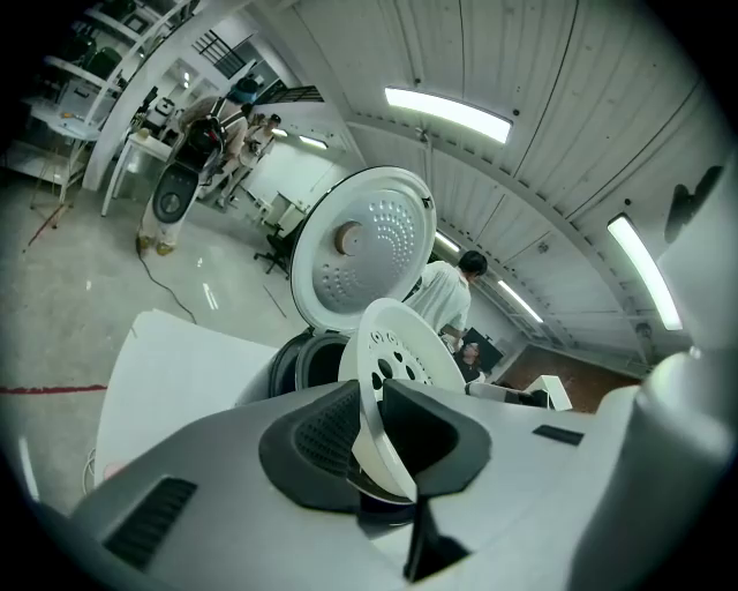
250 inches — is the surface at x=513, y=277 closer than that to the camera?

yes

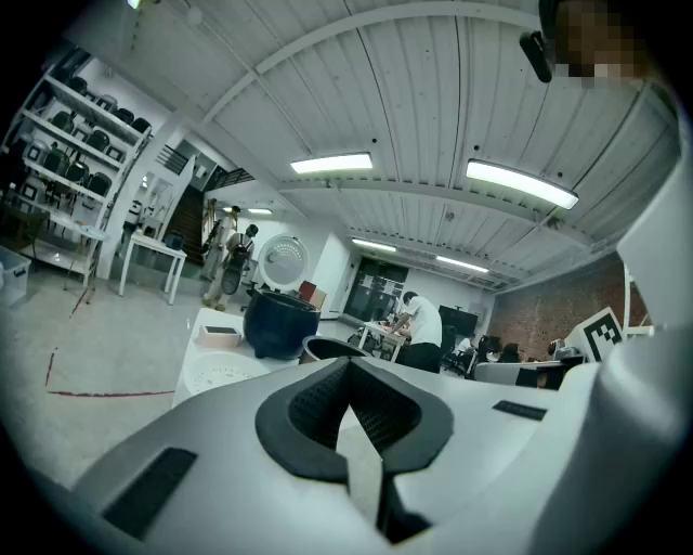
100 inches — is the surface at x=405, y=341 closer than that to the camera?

yes

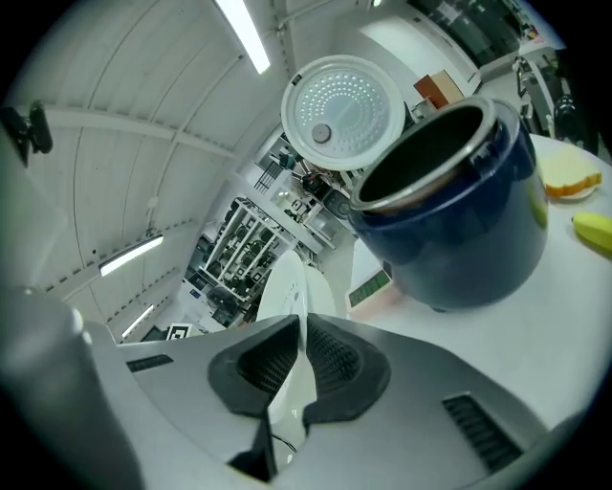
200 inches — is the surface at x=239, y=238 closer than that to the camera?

yes

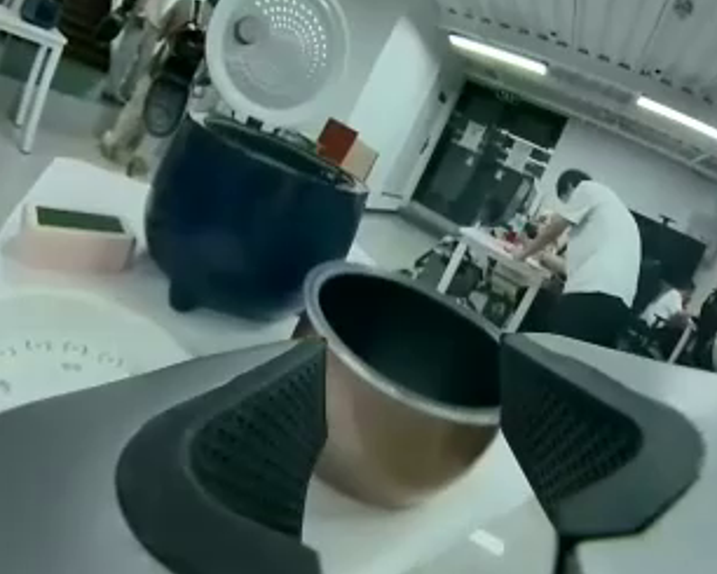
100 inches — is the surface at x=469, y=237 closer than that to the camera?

yes

